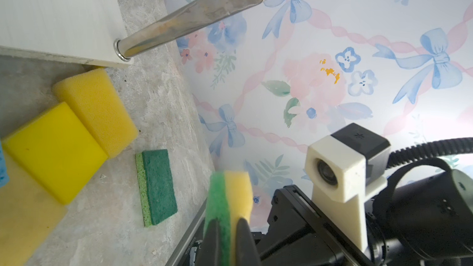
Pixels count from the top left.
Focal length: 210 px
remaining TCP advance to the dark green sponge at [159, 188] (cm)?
~21.5cm
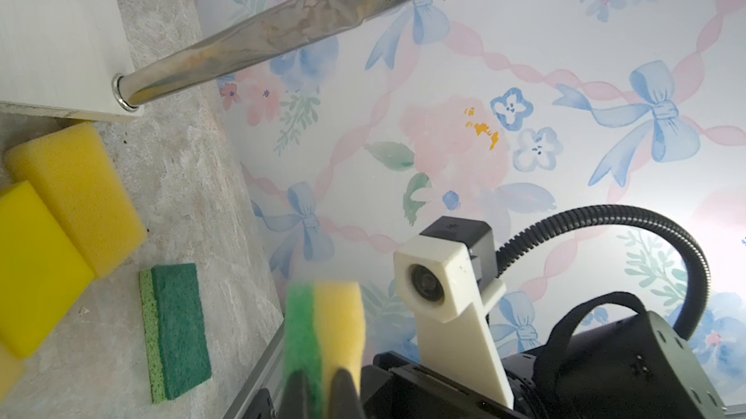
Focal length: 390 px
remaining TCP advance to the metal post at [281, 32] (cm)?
~24.9cm
